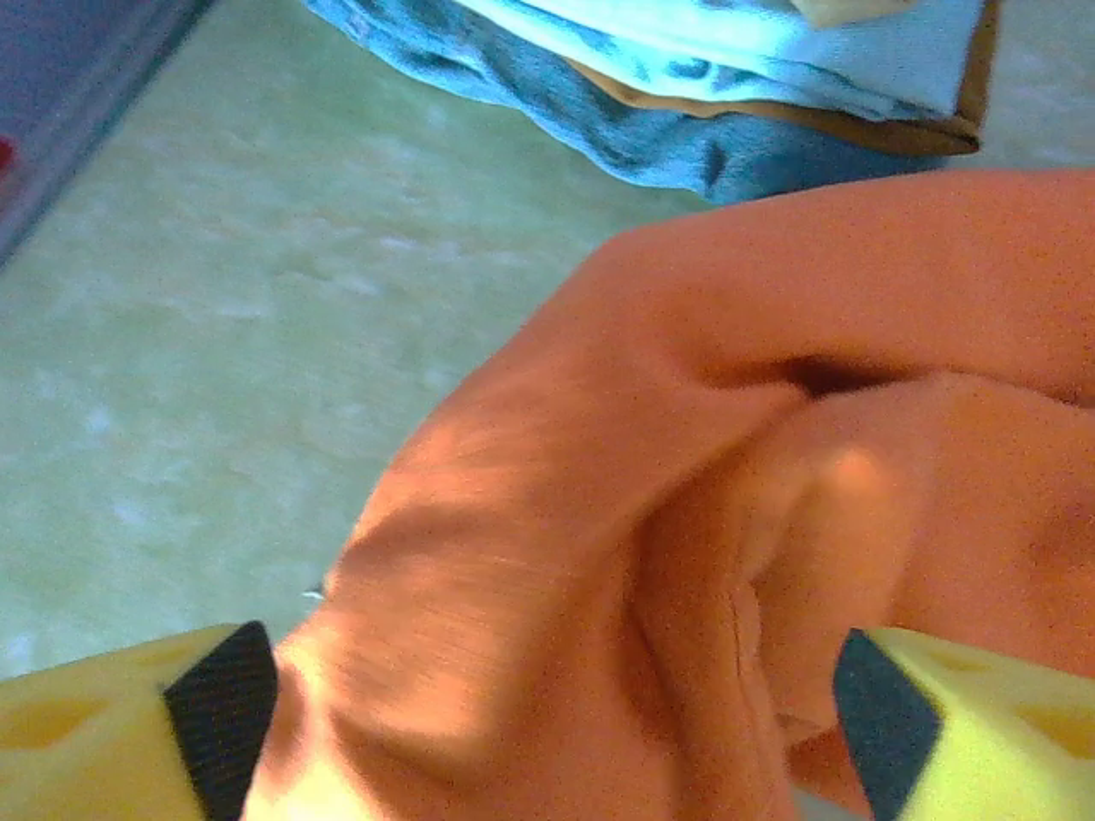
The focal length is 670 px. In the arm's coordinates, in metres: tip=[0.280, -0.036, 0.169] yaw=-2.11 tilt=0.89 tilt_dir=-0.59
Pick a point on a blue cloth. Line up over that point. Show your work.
Blue cloth: at (668, 142)
Going straight down, the gripper lands at: (529, 653)
Gap right in the picture ≈ 0.053 m
Gap up in the picture ≈ 0.198 m
Picture right, in the arm's axes = (cos(yaw), sin(yaw)) = (cos(-2.11), sin(-2.11)) = (-0.513, -0.858)
Picture up, in the arm's axes = (-sin(yaw), cos(yaw)) = (0.858, -0.513)
Move = gap right × picture right + gap up × picture up = 0.053 × (-0.513, -0.858) + 0.198 × (0.858, -0.513) = (0.143, -0.147) m
Target = tip + move = (0.280, -0.036) + (0.143, -0.147) = (0.423, -0.183) m
Length of the move = √(0.143² + (-0.147)²) = 0.205 m
Lined up before the move (within 0.02 m)? 0.205 ≥ 0.02, so no
